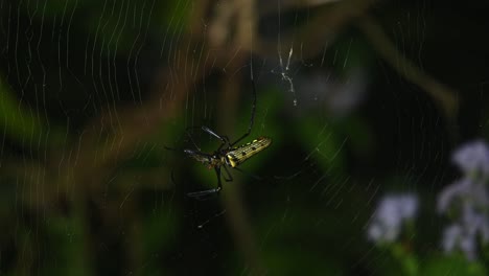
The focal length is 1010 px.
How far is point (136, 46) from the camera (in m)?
0.688
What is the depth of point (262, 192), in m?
0.760
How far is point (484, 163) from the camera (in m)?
0.838
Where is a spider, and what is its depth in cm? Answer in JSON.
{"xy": [228, 152], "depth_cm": 72.0}
